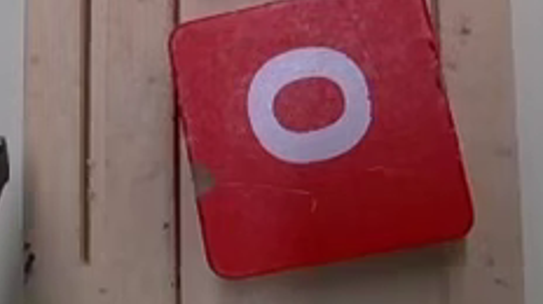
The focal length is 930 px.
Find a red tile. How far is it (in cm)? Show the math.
Position in the image: (335, 167)
Endpoints: (189, 155), (446, 104)
Apparent size = √((446 − 189)² + (155 − 104)²) = 262 px
Physical size ≈ 2.9 cm
Depth = focal length × physical size ÷ apparent size = 930 × 2.9 ÷ 262 = 10.3 cm
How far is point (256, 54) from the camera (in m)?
0.104
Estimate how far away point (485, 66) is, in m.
0.111
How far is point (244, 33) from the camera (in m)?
0.104
